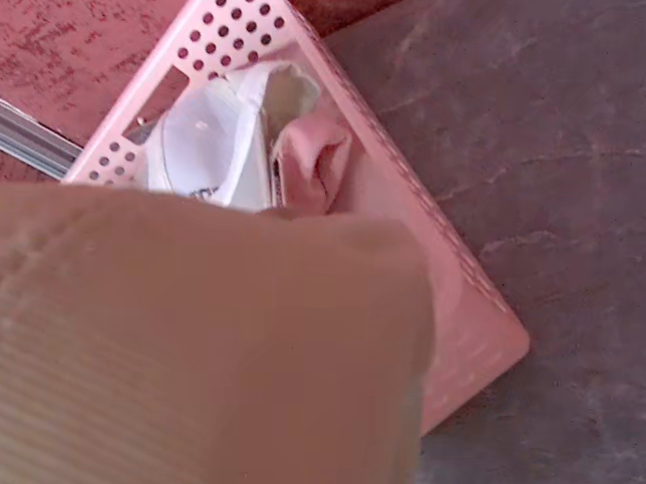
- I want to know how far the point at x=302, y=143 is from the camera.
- About 39.8 cm from the camera.
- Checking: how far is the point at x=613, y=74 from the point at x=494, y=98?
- I'd say 6.1 cm.
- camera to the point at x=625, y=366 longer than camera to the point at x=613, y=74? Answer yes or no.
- No
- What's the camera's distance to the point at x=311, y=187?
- Looks like 41.2 cm.
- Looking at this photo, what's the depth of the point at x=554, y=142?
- 35.8 cm from the camera.
